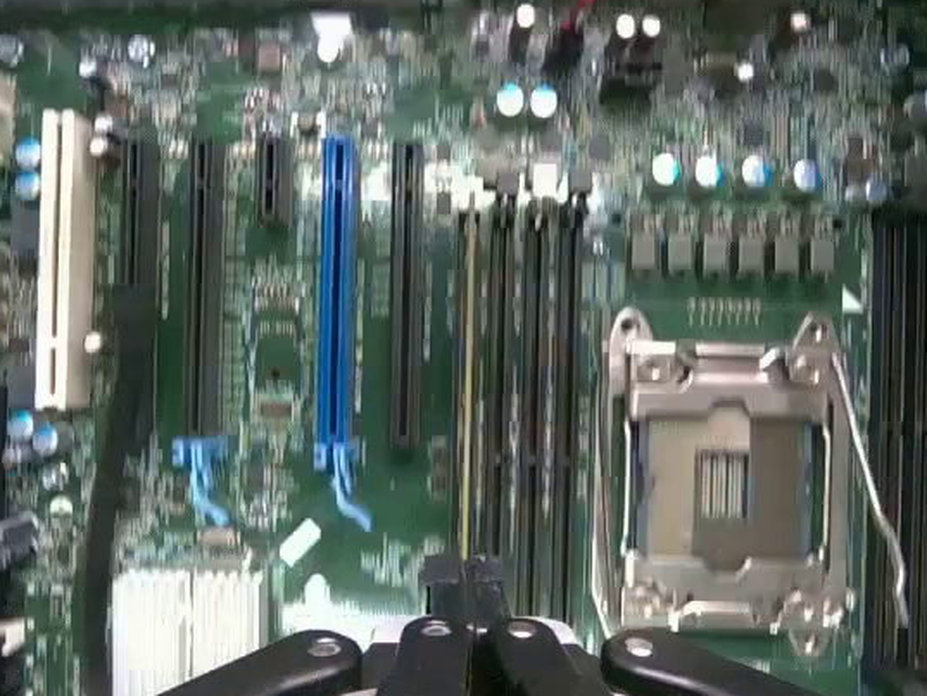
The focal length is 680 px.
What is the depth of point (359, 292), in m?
0.21
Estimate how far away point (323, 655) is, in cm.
10.0
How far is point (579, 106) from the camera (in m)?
0.20
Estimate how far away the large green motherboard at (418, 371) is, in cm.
20.6
